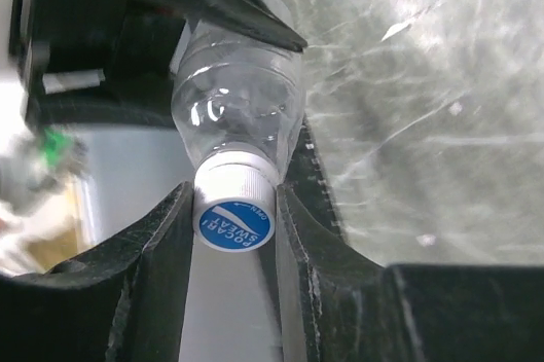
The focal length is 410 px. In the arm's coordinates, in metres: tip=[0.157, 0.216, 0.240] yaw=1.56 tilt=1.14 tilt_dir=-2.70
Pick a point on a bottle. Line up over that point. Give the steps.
Bottle: pixel (238, 102)
Spot straight below the gripper: (234, 194)
Offset right in the image ≈ -0.015 m
Offset up in the image ≈ 0.038 m
Image right, in the arm's axes = (cos(yaw), sin(yaw)) = (cos(1.56), sin(1.56)) = (0.011, 1.000)
Image up, in the arm's axes = (-sin(yaw), cos(yaw)) = (-1.000, 0.011)
Move = offset right × image right + offset up × image up = -0.015 × (0.011, 1.000) + 0.038 × (-1.000, 0.011) = (-0.038, -0.015) m
Goal = tip + move = (0.157, 0.216) + (-0.038, -0.015) = (0.119, 0.201) m
Distance to move = √((-0.038)² + (-0.015)²) = 0.041 m
Lined up already (within 0.02 m)? 0.041 ≥ 0.02, so no
